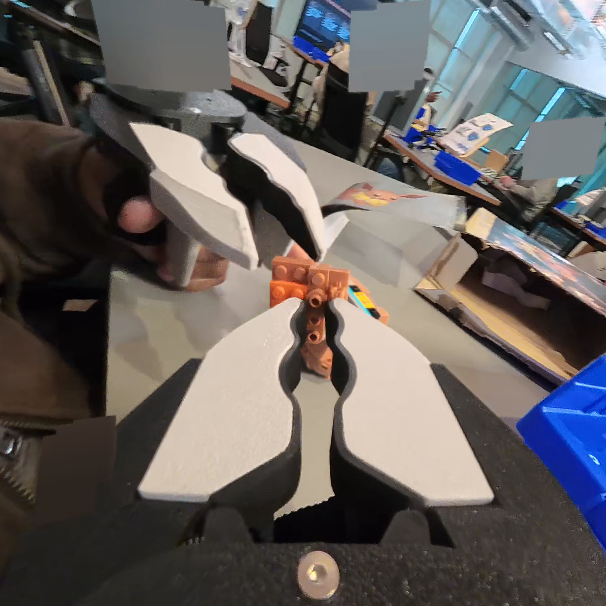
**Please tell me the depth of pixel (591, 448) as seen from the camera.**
roughly 0.311 m

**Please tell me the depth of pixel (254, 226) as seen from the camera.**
roughly 0.209 m

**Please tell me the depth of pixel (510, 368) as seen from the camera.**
roughly 0.387 m

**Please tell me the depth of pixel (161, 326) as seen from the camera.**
roughly 0.231 m

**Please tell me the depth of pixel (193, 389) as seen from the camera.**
roughly 0.085 m

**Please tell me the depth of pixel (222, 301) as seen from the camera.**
roughly 0.274 m

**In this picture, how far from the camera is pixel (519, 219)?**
roughly 3.614 m

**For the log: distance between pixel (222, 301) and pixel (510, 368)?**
roughly 0.323 m

